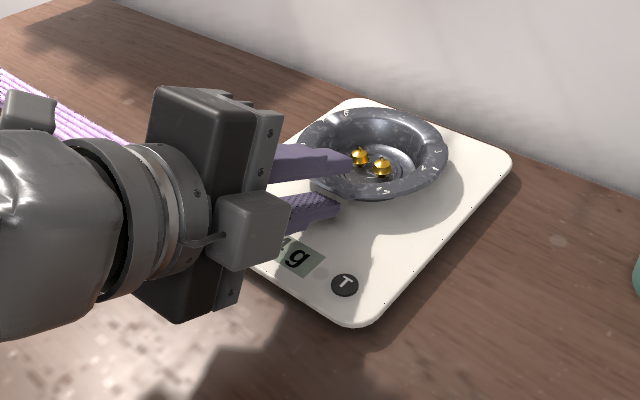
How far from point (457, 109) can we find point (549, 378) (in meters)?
0.261

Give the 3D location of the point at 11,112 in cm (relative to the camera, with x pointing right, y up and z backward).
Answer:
(-14.6, 4.1, -26.1)

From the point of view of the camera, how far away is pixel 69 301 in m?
0.207

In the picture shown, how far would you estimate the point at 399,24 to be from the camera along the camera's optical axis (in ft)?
1.626

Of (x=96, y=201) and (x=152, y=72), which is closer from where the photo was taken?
(x=96, y=201)

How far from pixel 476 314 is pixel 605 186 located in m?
0.179

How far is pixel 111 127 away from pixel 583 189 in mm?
430

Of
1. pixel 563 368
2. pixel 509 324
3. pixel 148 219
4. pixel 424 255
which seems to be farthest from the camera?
pixel 424 255

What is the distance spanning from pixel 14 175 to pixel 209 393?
185 mm

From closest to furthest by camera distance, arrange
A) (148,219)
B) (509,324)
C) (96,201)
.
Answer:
1. (96,201)
2. (148,219)
3. (509,324)

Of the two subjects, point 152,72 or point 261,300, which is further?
point 152,72

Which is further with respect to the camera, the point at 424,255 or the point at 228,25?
the point at 228,25

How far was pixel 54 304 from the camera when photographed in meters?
0.202

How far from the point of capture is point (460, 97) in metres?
0.495

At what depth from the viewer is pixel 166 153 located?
0.814 feet

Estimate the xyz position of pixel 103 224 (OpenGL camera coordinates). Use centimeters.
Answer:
(-7.7, -0.9, -19.8)

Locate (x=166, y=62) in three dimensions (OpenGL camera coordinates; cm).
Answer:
(-17.7, 15.8, -63.8)

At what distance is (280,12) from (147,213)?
1.379 ft

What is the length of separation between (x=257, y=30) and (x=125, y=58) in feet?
0.531

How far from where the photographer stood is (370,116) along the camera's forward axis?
1.500ft

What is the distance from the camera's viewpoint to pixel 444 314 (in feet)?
1.172

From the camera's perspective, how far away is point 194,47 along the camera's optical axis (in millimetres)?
664

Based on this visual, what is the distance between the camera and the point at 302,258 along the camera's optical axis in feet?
1.227
